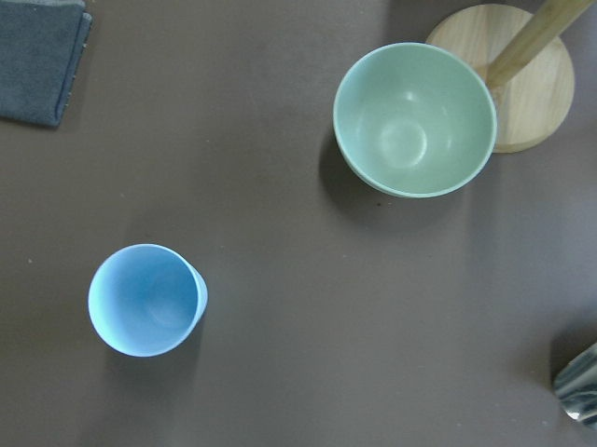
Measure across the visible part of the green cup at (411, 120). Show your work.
Actual size: about 13.5 cm
Endpoints: (333, 120), (496, 120)
Size in the image = 496 - 333 = 163 px
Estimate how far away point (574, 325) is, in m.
0.385
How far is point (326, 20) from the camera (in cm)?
42.9
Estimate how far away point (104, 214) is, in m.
0.391
